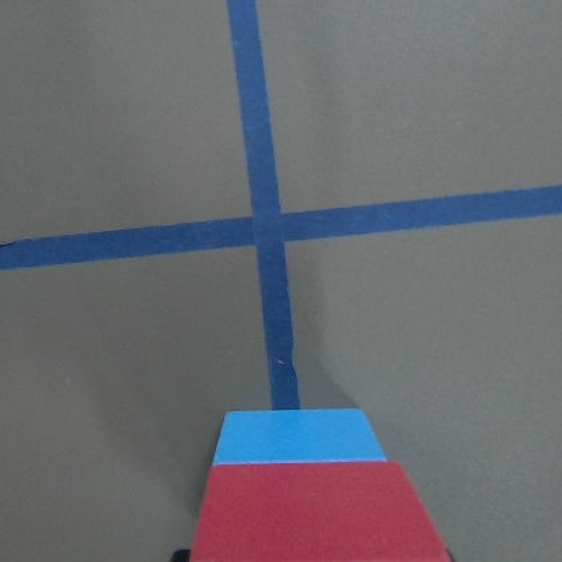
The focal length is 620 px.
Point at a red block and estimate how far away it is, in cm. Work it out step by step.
Pixel: (349, 511)
Opposite edges: (200, 511), (425, 511)
Size in pixels = 425 - 200 = 225 px
Physical size: about 5.1 cm
Distance = focal length * physical size / size in pixels = 620 * 5.1 / 225 = 14.1 cm
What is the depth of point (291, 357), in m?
0.22
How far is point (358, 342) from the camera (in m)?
0.22
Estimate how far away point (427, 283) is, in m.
0.22
